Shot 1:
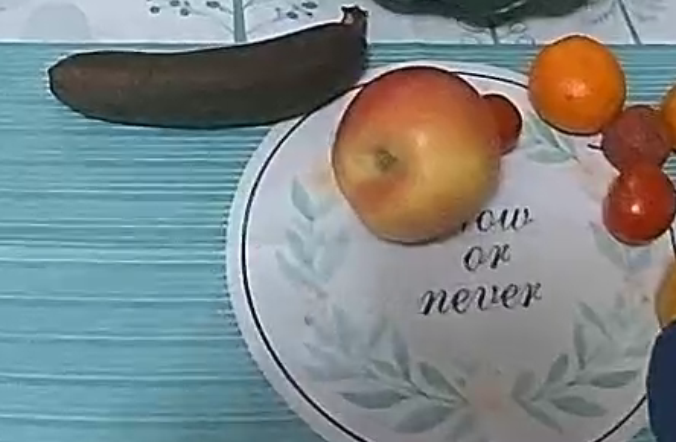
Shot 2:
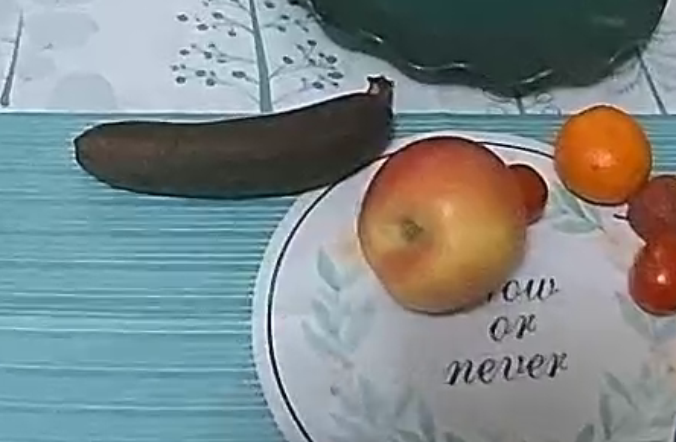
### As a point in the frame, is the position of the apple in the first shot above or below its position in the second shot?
Above.

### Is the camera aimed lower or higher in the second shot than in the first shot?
Higher.

